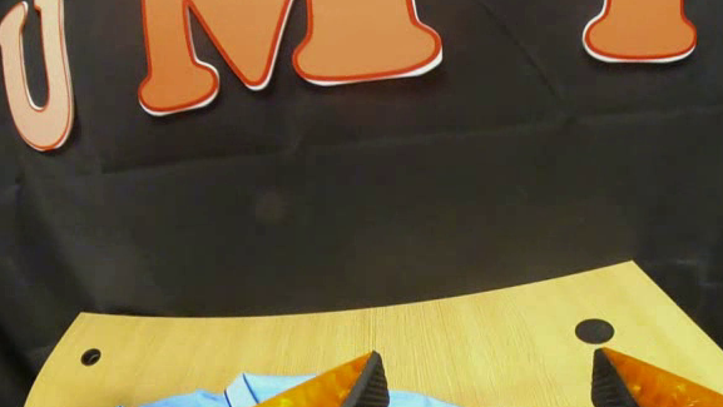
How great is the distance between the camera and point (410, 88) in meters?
0.413

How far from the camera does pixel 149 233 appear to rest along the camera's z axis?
582mm

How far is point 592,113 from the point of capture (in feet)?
1.324

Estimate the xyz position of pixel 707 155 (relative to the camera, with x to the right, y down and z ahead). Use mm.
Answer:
(481, -74, 408)

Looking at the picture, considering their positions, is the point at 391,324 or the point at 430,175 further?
the point at 391,324

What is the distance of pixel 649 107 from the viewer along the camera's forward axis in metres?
0.387

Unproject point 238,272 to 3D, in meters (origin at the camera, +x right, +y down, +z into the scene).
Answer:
(-0.198, 0.121, 0.607)

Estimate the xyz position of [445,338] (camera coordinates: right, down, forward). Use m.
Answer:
(0.104, 0.210, 0.510)

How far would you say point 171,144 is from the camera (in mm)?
485

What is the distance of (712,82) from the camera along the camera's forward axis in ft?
1.147

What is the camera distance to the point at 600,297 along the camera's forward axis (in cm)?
49.1

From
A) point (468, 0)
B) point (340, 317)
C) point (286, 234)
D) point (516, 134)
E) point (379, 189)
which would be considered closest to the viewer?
point (468, 0)

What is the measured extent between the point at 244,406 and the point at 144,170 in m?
0.373

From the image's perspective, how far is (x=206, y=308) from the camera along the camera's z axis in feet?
2.209

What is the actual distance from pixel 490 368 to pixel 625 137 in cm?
37.5

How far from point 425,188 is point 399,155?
59mm

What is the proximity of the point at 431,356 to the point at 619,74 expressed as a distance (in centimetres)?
46.6

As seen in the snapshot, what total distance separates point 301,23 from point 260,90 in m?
0.097

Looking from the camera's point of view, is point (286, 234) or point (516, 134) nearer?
point (516, 134)

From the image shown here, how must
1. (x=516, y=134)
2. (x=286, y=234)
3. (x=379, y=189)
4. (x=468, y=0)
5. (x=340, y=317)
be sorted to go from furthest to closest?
1. (x=340, y=317)
2. (x=286, y=234)
3. (x=379, y=189)
4. (x=516, y=134)
5. (x=468, y=0)

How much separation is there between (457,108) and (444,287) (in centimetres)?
30.7

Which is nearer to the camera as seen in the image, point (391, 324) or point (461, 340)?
point (461, 340)

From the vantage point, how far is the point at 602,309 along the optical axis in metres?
0.466
